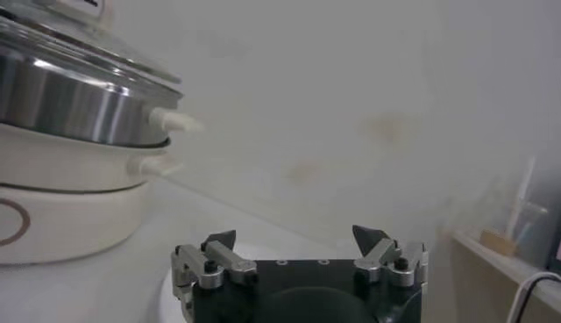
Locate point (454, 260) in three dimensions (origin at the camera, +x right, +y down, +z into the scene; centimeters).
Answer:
(43.0, 23.4, 71.8)

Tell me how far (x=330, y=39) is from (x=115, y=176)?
1.725ft

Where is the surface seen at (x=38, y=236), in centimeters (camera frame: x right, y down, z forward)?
(-25.0, 7.1, 29.2)

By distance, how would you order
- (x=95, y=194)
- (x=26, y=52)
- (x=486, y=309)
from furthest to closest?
(x=486, y=309), (x=95, y=194), (x=26, y=52)

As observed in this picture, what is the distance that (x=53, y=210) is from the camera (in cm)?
29.2

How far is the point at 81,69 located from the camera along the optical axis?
0.27 metres

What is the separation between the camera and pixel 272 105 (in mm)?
677

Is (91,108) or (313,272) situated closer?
(313,272)

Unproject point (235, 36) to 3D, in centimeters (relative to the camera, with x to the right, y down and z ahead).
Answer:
(-11.0, -30.1, 66.7)

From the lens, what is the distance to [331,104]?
668 mm

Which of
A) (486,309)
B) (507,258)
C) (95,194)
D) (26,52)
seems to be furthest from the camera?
(486,309)

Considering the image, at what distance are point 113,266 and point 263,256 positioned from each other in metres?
0.22

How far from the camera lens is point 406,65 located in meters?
0.64

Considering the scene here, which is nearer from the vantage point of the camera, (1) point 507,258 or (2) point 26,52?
(2) point 26,52

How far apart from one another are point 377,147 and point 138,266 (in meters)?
0.54

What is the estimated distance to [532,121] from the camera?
65.3 centimetres

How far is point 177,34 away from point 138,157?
46.7 cm

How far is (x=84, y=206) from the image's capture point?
0.31 meters

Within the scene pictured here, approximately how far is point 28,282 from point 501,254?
2.597 feet

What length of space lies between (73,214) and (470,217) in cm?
79.1

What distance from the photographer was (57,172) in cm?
28.2

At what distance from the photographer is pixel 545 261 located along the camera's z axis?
0.61m

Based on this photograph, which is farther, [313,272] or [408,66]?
[408,66]
